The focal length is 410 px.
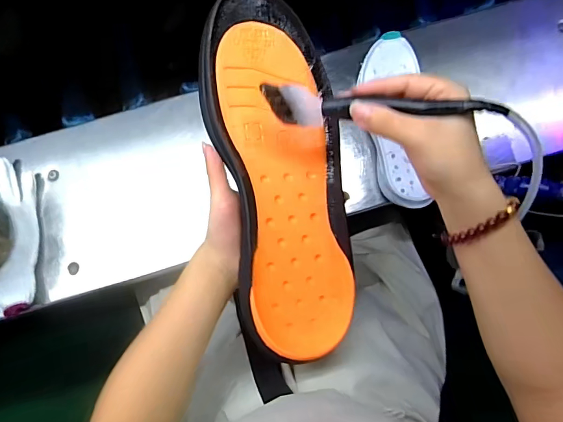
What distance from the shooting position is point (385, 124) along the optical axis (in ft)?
0.979

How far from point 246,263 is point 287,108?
0.140m

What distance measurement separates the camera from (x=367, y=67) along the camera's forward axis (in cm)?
57.1

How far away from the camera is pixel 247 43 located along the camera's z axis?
1.192 feet

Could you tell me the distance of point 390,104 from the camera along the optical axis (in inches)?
11.74

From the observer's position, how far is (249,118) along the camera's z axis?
1.214 feet

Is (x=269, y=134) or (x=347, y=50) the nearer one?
(x=269, y=134)

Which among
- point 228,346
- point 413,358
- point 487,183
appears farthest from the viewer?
point 228,346

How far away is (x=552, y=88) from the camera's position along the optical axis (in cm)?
59.5

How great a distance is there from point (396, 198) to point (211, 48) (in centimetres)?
31.9

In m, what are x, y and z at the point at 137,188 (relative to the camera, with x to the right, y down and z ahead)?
(-0.213, -0.033, 0.594)

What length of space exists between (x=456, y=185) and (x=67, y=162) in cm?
51.4

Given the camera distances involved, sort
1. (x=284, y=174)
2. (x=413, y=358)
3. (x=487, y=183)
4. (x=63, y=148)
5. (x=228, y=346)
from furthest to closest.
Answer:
(x=63, y=148), (x=228, y=346), (x=413, y=358), (x=284, y=174), (x=487, y=183)

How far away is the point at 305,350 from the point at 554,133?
49.7cm

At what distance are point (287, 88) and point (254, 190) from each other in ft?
0.303

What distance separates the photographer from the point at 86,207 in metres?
0.583

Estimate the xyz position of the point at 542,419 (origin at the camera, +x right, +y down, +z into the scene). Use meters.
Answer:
(0.188, 0.151, 0.292)

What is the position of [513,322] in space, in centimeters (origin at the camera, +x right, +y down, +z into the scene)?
(17.8, 8.6, 31.4)

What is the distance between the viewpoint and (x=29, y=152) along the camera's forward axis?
0.568m

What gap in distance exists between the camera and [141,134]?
577 mm

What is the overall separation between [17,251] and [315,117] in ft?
1.489

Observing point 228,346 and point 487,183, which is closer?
point 487,183

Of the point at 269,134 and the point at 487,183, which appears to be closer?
the point at 487,183
